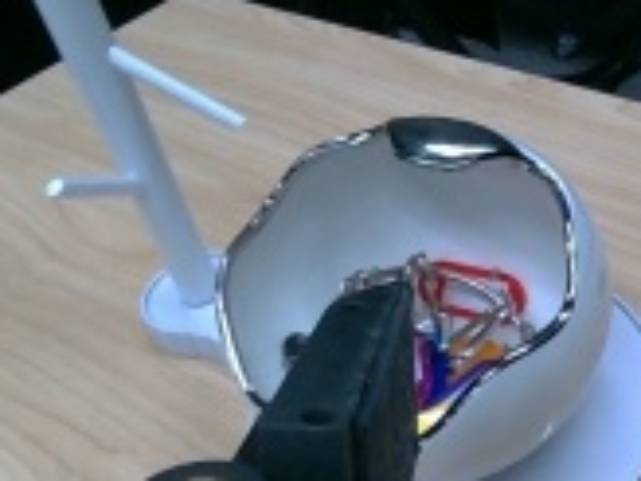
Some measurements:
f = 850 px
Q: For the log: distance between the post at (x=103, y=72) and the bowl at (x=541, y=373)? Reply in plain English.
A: approx 20.3 centimeters
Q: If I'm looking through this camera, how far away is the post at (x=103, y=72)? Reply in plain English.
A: The post at (x=103, y=72) sits about 34.8 centimeters away.
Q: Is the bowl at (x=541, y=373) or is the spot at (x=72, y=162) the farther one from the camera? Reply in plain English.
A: The spot at (x=72, y=162) is deeper.
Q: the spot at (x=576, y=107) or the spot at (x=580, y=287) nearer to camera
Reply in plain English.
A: The spot at (x=580, y=287) is the nearer one.
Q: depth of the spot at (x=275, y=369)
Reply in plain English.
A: 32.3 centimeters.
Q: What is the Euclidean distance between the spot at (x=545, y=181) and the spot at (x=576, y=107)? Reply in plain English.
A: About 23.5 centimeters apart.
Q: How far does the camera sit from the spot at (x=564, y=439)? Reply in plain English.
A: Roughly 30.3 centimeters from the viewpoint.
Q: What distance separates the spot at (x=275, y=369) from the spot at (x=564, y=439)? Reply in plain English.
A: 11.1 centimeters or so.
